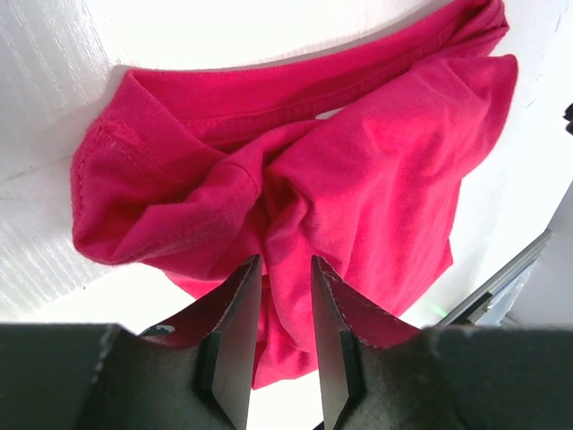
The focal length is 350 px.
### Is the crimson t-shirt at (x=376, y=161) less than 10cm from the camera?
no

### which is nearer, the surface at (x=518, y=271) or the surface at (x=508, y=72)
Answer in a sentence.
The surface at (x=508, y=72) is the nearer one.

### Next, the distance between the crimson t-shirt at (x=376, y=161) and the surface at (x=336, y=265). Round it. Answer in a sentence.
It comes to 5cm.

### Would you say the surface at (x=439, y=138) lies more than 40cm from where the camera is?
no

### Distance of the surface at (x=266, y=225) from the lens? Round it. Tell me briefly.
Approximately 15cm.

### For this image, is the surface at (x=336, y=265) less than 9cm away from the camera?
no

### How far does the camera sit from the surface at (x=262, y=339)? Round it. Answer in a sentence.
I'd estimate 21cm.

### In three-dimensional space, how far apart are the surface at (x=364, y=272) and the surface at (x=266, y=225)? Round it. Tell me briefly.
Straight line: 7cm.

